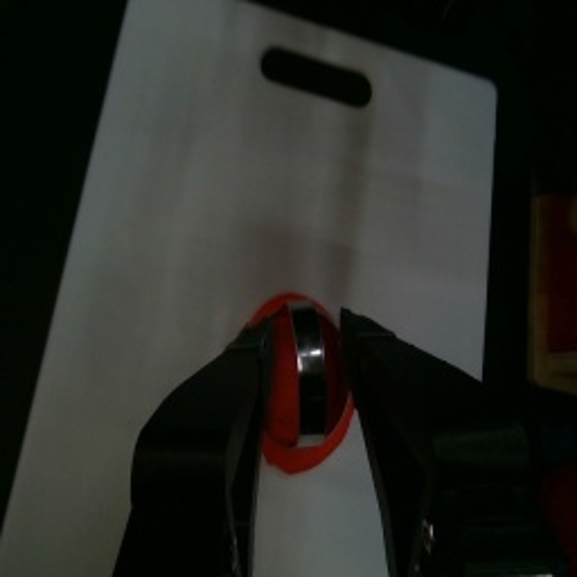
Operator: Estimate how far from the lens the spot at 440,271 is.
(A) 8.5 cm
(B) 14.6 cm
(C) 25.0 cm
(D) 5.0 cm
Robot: C
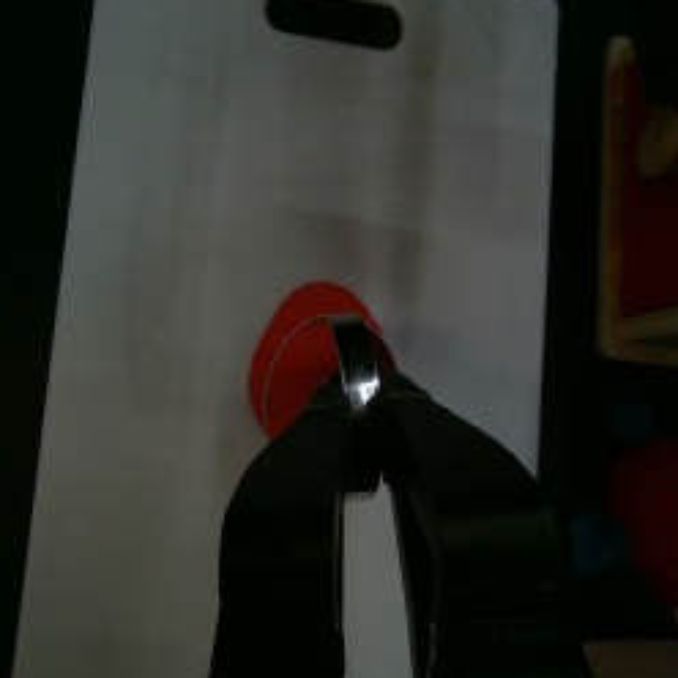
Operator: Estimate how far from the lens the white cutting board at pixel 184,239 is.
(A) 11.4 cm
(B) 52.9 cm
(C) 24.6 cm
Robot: C
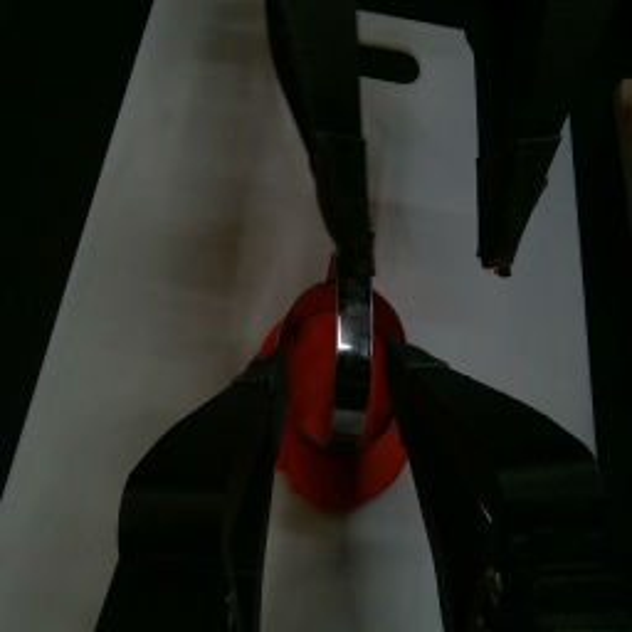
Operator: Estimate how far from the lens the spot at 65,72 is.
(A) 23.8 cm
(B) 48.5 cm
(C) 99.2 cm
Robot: A
